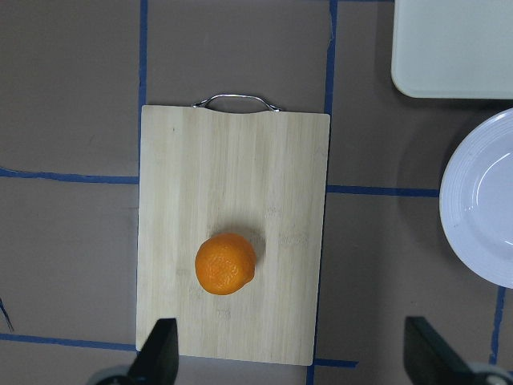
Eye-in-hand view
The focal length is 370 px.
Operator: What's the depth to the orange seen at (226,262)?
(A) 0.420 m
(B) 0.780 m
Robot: A
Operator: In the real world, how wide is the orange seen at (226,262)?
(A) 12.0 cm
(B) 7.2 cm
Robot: B
